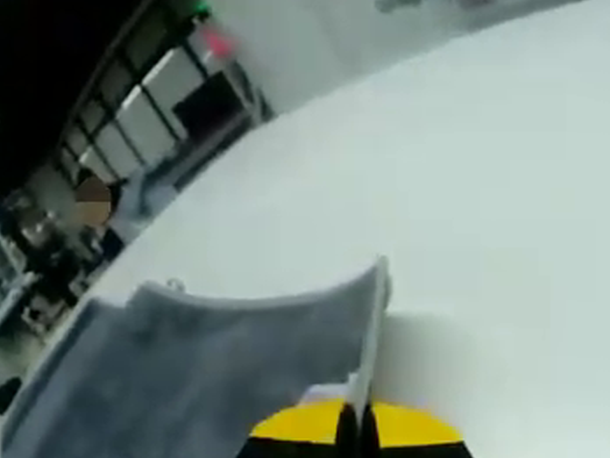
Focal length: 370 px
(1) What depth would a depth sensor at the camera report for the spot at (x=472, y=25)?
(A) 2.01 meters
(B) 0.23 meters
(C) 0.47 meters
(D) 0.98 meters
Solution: (A)
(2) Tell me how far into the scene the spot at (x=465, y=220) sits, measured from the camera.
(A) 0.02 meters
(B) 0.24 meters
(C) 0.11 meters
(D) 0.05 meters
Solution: (B)
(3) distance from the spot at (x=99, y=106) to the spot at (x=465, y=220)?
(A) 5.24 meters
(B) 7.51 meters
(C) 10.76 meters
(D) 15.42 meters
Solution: (A)
